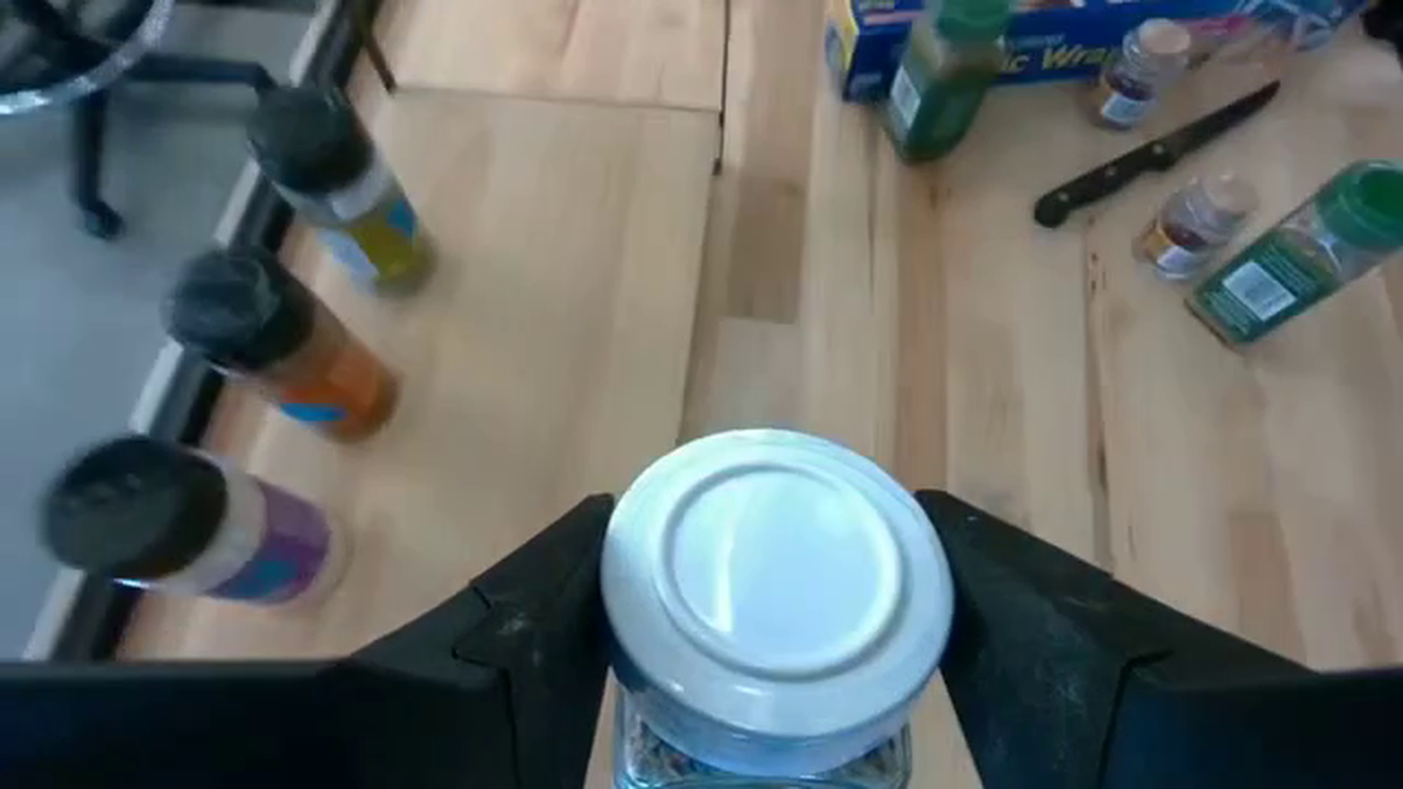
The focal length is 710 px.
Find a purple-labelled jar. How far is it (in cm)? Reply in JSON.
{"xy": [163, 522], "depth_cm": 21.5}
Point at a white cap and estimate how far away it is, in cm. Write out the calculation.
Position in the image: (777, 570)
Edges: (610, 528), (945, 639)
Apparent span = sqrt((945 - 610)^2 + (639 - 528)^2) = 353 px
Physical span: about 4.3 cm
Distance = focal length * physical span / apparent span = 710 * 4.3 / 353 = 8.6 cm
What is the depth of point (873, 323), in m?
0.415
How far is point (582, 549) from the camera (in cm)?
8.4
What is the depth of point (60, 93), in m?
1.283
